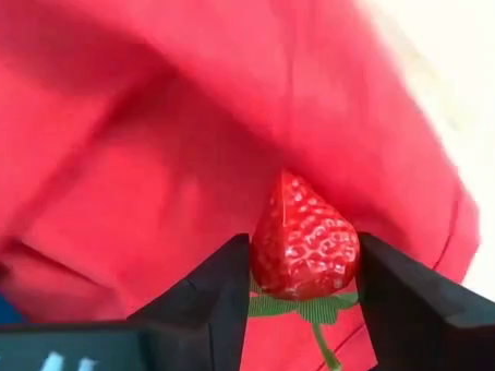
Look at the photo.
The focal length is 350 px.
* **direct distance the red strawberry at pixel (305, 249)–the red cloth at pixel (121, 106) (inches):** 3.1
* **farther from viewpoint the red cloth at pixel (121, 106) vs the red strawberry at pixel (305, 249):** red cloth
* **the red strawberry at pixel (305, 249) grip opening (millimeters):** 28
